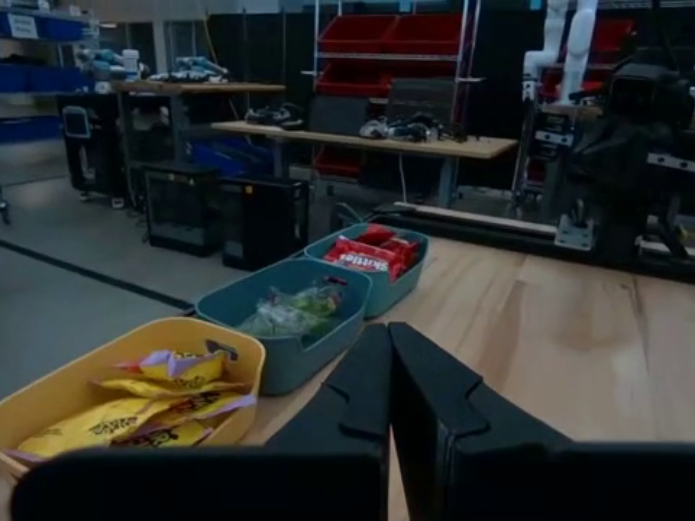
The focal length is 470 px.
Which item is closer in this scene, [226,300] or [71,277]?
[226,300]

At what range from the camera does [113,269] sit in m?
2.691

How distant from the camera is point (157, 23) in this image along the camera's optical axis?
446.8cm

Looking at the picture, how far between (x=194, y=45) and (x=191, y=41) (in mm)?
63

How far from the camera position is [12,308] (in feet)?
7.163

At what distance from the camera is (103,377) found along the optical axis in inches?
11.47

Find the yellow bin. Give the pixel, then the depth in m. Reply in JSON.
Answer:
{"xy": [45, 413], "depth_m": 0.263}

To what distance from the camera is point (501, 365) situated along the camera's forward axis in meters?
0.425

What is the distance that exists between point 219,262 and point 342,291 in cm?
253.5

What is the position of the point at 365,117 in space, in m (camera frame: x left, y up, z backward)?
(-0.111, 0.889, -2.941)

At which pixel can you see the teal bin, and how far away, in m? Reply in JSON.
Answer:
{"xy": [407, 287], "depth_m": 0.538}

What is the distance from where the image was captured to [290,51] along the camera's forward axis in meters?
3.886

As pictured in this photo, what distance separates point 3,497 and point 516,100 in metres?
3.310

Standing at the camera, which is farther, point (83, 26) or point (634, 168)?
point (83, 26)

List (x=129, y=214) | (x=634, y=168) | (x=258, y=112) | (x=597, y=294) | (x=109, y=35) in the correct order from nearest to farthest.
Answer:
(x=634, y=168) < (x=597, y=294) < (x=258, y=112) < (x=129, y=214) < (x=109, y=35)

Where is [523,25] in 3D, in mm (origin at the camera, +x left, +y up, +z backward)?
(-1110, 1485, -2976)

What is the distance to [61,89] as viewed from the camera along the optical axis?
3.999 m

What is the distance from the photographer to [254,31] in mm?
4050

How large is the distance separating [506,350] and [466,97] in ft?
10.018
